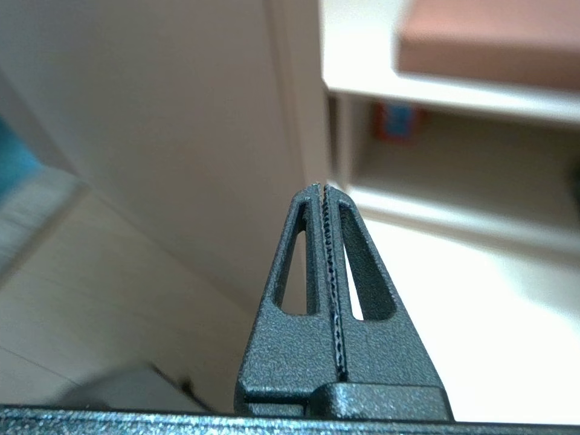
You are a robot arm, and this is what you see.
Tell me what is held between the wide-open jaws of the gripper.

Nothing; the jaws are closed.

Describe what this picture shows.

A closed dark gripper points toward a pale shelving unit with a few blurry items on it, beside a light-coloured panel and floor.

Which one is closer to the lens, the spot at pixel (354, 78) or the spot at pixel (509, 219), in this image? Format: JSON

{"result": "spot at pixel (354, 78)"}

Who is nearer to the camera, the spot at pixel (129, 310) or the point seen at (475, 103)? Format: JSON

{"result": "point seen at (475, 103)"}

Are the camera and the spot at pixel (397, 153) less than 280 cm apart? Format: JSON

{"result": true}

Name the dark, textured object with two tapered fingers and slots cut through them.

A robot gripper

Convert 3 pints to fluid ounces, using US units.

Three US pints is 48 US fluid ounces.

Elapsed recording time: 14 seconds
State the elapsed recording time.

14 seconds

